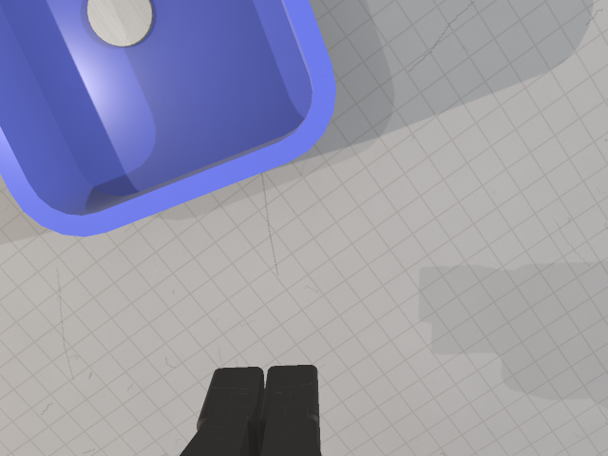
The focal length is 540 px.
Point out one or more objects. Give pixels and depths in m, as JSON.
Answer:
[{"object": "coin", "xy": [121, 20], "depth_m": 0.180}]

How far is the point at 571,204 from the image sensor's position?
0.198m

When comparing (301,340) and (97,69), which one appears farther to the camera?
(301,340)

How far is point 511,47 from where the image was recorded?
186 millimetres

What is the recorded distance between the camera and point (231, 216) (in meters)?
0.200

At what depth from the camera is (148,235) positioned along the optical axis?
20.2 cm

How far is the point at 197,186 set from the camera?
0.159 metres

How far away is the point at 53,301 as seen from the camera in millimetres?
208

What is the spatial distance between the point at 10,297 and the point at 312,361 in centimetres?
11.7

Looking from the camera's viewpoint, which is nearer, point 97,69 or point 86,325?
point 97,69

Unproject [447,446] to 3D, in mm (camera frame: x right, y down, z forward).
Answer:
(58, 88, 220)

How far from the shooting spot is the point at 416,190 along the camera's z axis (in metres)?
0.197

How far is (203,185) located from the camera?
0.159 meters

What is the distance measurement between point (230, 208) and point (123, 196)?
38mm

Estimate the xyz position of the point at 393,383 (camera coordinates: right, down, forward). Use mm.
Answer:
(35, 61, 214)

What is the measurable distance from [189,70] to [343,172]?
6.4 cm

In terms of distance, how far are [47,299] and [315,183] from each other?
111 mm
